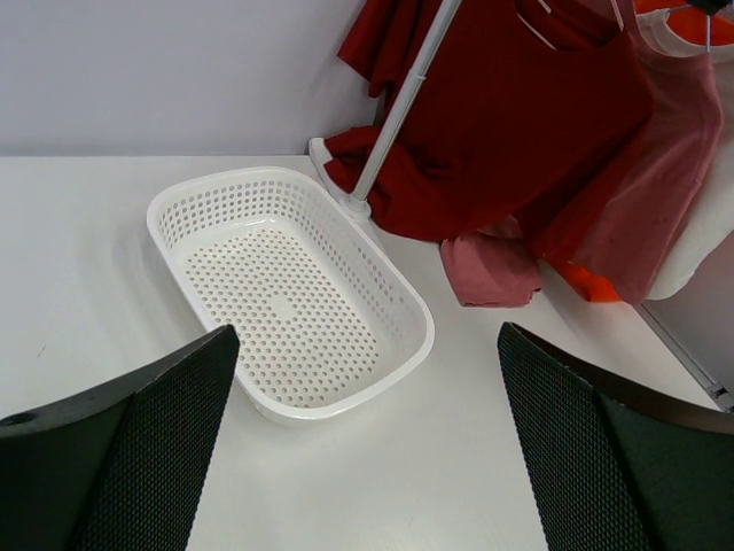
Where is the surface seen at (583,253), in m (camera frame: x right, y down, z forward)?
(0.356, -0.044, 0.748)

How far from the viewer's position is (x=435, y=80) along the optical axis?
72.1 cm

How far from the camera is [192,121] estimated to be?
706 millimetres

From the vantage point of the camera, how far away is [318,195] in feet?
2.089

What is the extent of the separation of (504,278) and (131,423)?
71.5cm

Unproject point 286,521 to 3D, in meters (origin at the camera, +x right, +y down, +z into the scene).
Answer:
(-0.082, 0.235, 0.431)

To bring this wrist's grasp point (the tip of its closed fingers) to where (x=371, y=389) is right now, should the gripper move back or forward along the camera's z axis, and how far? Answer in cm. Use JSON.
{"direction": "forward", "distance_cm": 30.4}

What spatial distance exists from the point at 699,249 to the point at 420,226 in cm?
40.2

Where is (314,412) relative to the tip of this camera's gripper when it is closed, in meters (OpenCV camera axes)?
(-0.051, 0.107, 0.269)

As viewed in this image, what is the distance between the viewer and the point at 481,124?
0.716m

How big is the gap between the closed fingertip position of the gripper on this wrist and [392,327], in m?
0.442

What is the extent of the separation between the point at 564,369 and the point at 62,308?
1.844ft

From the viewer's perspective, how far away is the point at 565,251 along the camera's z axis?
708 mm

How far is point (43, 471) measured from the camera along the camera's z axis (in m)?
0.062

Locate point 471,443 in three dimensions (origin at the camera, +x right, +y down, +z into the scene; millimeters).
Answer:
(123, 200, 543)

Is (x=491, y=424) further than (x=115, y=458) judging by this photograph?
Yes

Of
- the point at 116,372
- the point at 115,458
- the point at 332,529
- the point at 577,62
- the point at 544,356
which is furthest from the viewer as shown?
the point at 577,62

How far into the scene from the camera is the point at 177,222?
0.577 metres

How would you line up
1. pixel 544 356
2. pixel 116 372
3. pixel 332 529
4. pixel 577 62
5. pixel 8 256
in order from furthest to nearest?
pixel 577 62 > pixel 8 256 > pixel 116 372 > pixel 332 529 > pixel 544 356

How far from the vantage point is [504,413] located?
1.917 feet

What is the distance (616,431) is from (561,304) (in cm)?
74.2

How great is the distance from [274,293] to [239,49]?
363 millimetres

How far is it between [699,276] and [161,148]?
0.959 meters

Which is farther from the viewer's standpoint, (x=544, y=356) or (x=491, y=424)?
(x=491, y=424)

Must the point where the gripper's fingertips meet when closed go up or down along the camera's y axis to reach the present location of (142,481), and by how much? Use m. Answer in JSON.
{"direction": "down", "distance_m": 0.022}

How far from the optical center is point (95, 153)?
0.680 m
